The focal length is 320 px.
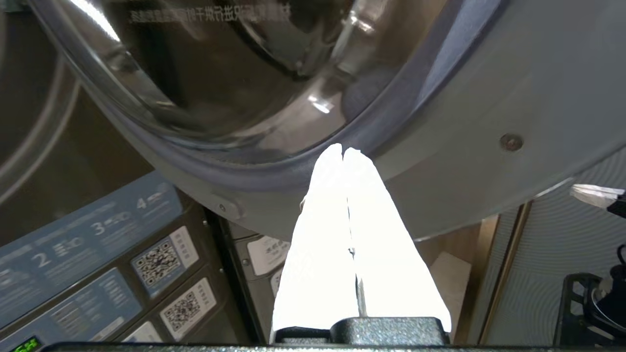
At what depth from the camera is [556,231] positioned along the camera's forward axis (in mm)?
739

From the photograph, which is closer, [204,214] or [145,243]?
[145,243]

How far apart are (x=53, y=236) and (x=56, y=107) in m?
0.166

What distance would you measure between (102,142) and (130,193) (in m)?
0.087

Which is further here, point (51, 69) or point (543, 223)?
point (543, 223)

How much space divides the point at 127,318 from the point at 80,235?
17.2cm

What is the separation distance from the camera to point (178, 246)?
574 millimetres

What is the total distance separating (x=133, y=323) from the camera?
53.4 cm

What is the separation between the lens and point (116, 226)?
47.3 cm

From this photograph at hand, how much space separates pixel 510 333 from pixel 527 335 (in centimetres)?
6.1

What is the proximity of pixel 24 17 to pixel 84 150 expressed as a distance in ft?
0.519

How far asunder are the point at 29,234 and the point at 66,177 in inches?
3.15

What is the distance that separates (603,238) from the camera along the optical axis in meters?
0.665

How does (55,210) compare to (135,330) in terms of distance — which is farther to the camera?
(135,330)

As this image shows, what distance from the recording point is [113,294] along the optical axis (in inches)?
19.32

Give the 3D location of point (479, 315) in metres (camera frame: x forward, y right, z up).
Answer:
(1.070, 0.560, -0.458)

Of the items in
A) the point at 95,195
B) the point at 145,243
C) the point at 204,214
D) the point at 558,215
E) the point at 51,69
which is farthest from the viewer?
the point at 558,215

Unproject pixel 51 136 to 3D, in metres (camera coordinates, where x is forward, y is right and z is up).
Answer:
(0.394, -0.325, 0.054)

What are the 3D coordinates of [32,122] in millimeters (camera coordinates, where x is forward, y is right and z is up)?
(387, -343, 70)

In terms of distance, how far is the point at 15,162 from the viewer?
38.0 cm

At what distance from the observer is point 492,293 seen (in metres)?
0.976

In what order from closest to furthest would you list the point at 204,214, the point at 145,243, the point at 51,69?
1. the point at 51,69
2. the point at 145,243
3. the point at 204,214

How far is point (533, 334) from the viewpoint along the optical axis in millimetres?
915
